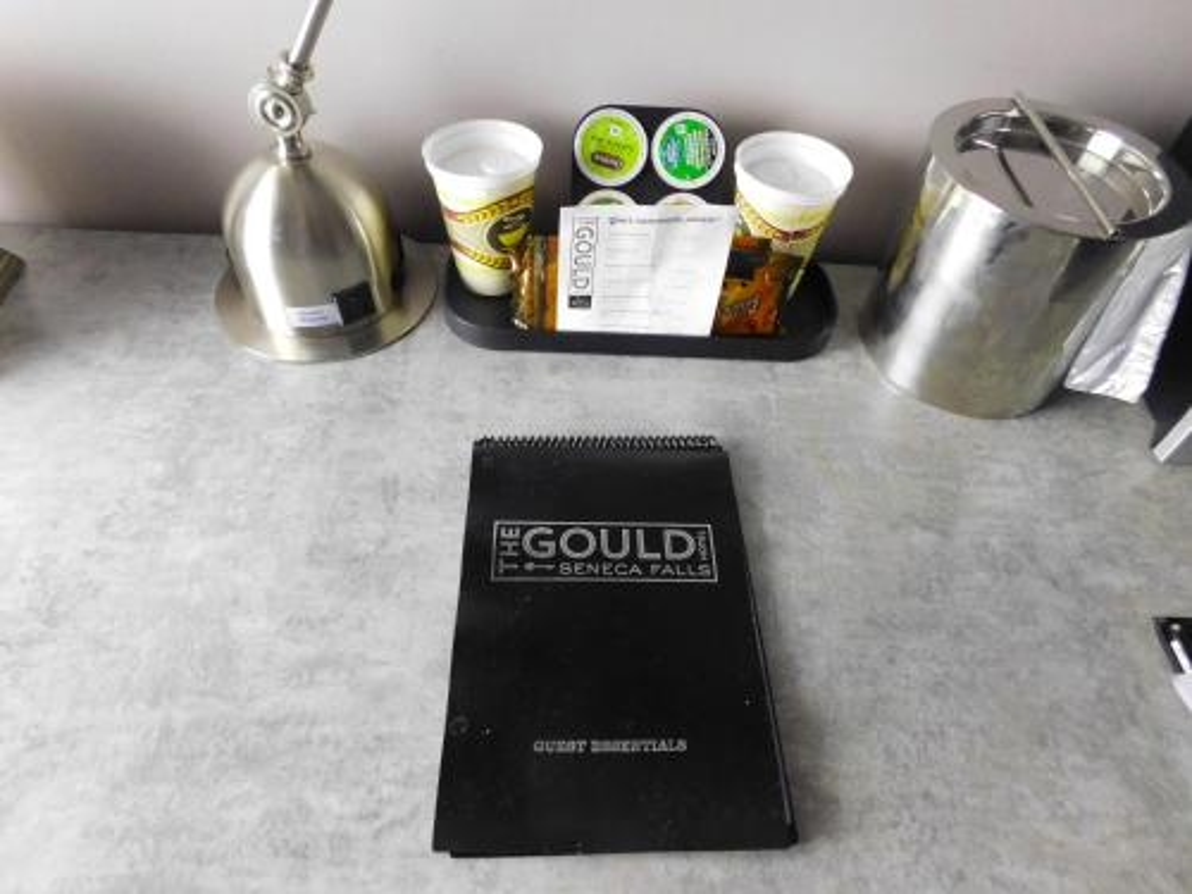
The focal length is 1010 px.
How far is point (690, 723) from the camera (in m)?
0.490
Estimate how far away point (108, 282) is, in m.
0.681
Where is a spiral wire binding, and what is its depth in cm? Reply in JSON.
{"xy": [604, 442], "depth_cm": 59.5}
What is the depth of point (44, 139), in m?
0.679
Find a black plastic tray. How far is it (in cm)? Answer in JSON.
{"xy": [785, 349], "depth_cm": 65.7}
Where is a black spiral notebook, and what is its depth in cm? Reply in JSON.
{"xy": [606, 656], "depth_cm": 50.8}
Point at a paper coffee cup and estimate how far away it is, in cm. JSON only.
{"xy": [485, 194], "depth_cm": 59.2}
